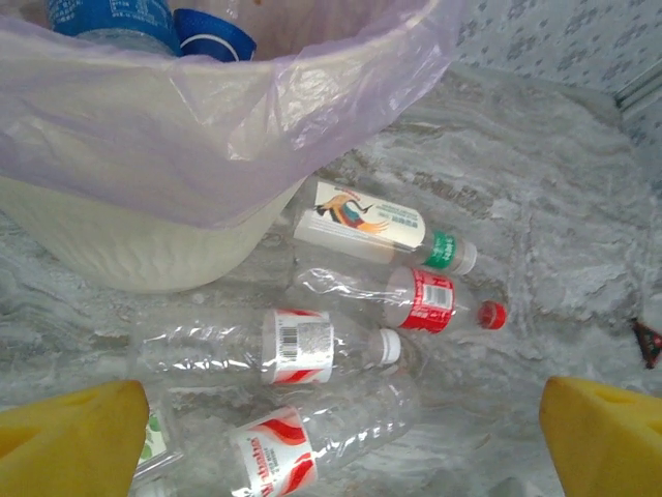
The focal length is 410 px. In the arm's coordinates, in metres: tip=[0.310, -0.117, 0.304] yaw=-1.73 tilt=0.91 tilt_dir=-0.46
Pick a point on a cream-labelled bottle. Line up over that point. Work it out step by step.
Cream-labelled bottle: at (363, 223)
Going straight down, the gripper lands at: (222, 418)
Gap right in the image ≈ 0.106 m
Gap up in the image ≈ 0.171 m
Image right, in the arm's axes = (cos(yaw), sin(yaw)) = (cos(-1.73), sin(-1.73)) = (-0.159, -0.987)
Image up, in the arm's axes = (-sin(yaw), cos(yaw)) = (0.987, -0.159)
Move = gap right × image right + gap up × image up = 0.106 × (-0.159, -0.987) + 0.171 × (0.987, -0.159) = (0.152, -0.132) m
Goal = tip + move = (0.310, -0.117) + (0.152, -0.132) = (0.462, -0.249) m
Length of the move = √(0.152² + (-0.132)²) = 0.201 m
Already lined up (within 0.02 m)? 0.201 ≥ 0.02, so no
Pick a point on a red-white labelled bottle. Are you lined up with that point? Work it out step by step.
Red-white labelled bottle: at (294, 347)
Going straight down, the gripper lands at: (222, 418)
Gap right in the image ≈ 0.045 m
Gap up in the image ≈ 0.052 m
Image right, in the arm's axes = (cos(yaw), sin(yaw)) = (cos(-1.73), sin(-1.73)) = (-0.159, -0.987)
Image up, in the arm's axes = (-sin(yaw), cos(yaw)) = (0.987, -0.159)
Move = gap right × image right + gap up × image up = 0.045 × (-0.159, -0.987) + 0.052 × (0.987, -0.159) = (0.044, -0.053) m
Goal = tip + move = (0.310, -0.117) + (0.044, -0.053) = (0.354, -0.170) m
Length of the move = √(0.044² + (-0.053)²) = 0.069 m
Lined up (within 0.02 m)? 0.069 ≥ 0.02, so no
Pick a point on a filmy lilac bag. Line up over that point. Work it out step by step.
Filmy lilac bag: at (259, 115)
Going straight down, the gripper lands at: (222, 418)
Gap right in the image ≈ -0.025 m (measured parallel to the ground, though from here the point appears right of the landing spot)
Gap up in the image ≈ 0.072 m
Image right, in the arm's axes = (cos(yaw), sin(yaw)) = (cos(-1.73), sin(-1.73)) = (-0.159, -0.987)
Image up, in the arm's axes = (-sin(yaw), cos(yaw)) = (0.987, -0.159)
Move = gap right × image right + gap up × image up = -0.025 × (-0.159, -0.987) + 0.072 × (0.987, -0.159) = (0.075, 0.013) m
Goal = tip + move = (0.310, -0.117) + (0.075, 0.013) = (0.385, -0.104) m
Length of the move = √(0.075² + 0.013²) = 0.076 m
Already lined up (within 0.02 m)? 0.076 ≥ 0.02, so no
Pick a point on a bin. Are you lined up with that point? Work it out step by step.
Bin: at (124, 239)
Going straight down, the gripper lands at: (222, 418)
Gap right in the image ≈ -0.075 m
Gap up in the image ≈ 0.086 m
Image right, in the arm's axes = (cos(yaw), sin(yaw)) = (cos(-1.73), sin(-1.73)) = (-0.159, -0.987)
Image up, in the arm's axes = (-sin(yaw), cos(yaw)) = (0.987, -0.159)
Move = gap right × image right + gap up × image up = -0.075 × (-0.159, -0.987) + 0.086 × (0.987, -0.159) = (0.097, 0.060) m
Goal = tip + move = (0.310, -0.117) + (0.097, 0.060) = (0.407, -0.057) m
Length of the move = √(0.097² + 0.060²) = 0.114 m
Lined up (within 0.02 m)? 0.114 ≥ 0.02, so no
